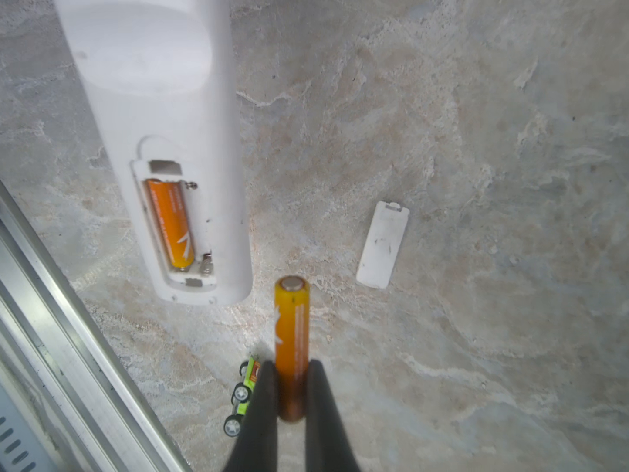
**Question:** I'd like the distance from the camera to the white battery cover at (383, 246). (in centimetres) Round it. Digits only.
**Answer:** 22

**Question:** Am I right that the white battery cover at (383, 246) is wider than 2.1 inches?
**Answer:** no

